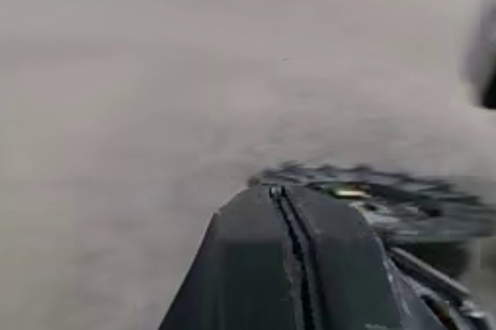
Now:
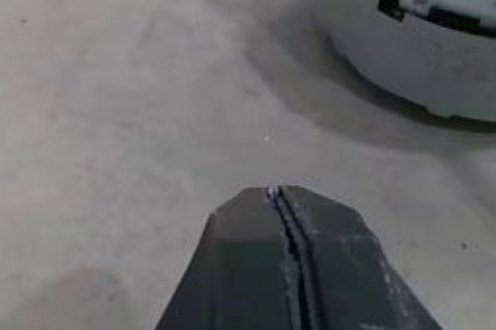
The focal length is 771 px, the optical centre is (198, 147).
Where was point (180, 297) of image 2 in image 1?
on the gripper
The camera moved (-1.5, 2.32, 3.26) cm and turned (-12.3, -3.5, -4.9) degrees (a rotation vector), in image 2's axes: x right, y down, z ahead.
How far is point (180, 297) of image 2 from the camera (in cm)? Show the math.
Same point in image 1: it moves with the camera, so can't triangulate
Depth: about 7.6 cm
